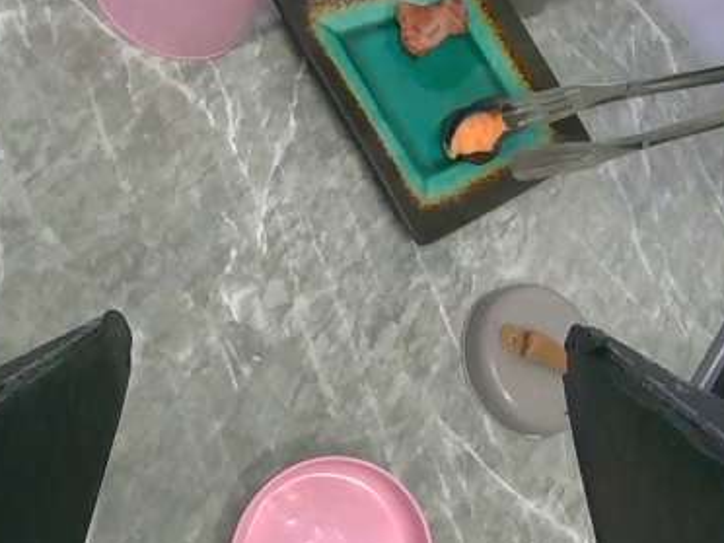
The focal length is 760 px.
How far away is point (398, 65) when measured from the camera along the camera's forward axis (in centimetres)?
56.6

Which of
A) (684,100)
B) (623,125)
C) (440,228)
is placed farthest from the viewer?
(684,100)

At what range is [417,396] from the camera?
1.641ft

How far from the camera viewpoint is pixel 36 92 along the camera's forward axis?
446mm

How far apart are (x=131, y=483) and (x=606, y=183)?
45.2 centimetres

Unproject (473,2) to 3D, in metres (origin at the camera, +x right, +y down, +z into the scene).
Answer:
(0.092, -0.221, 0.617)

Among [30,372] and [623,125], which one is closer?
[30,372]

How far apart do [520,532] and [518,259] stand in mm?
195

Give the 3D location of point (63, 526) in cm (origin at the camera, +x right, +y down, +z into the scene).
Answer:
(-4.7, 4.0, 12.2)

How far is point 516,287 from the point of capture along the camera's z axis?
21.44 inches

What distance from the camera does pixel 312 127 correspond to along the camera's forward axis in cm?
52.7

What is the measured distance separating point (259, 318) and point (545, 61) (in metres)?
0.331

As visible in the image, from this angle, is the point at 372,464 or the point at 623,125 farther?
the point at 623,125

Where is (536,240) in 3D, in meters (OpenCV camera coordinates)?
(0.136, -0.024, 0.592)

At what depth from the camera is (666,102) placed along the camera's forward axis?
0.728 metres

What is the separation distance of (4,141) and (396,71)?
10.81 inches

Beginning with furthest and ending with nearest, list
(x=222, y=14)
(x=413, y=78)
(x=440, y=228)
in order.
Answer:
1. (x=413, y=78)
2. (x=440, y=228)
3. (x=222, y=14)

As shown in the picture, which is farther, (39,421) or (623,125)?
(623,125)

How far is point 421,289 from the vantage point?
52.7 centimetres

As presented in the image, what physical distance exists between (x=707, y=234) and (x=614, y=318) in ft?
0.539

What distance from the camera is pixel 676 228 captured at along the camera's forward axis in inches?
26.54

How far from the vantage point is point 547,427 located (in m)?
0.519

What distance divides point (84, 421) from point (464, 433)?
0.404 meters
